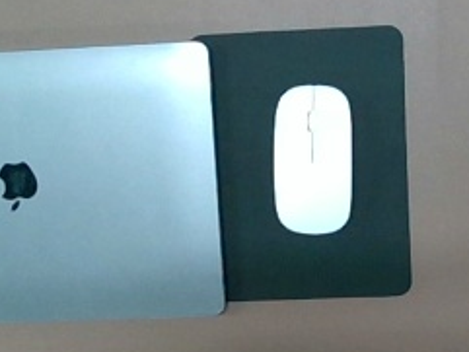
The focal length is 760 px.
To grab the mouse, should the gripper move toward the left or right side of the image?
right
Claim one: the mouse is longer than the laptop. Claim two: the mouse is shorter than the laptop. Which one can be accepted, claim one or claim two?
claim two
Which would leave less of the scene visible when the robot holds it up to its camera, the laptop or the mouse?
the laptop
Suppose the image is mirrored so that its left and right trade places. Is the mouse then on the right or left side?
left
